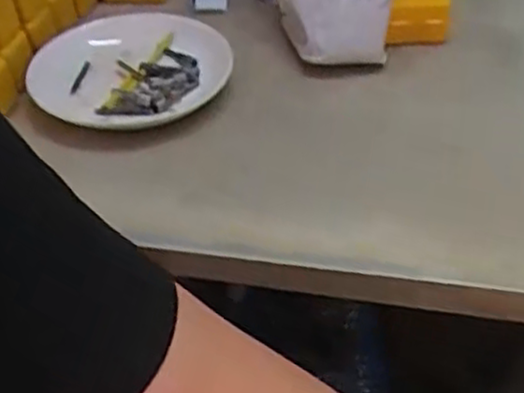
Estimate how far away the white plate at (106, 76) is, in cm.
77.5
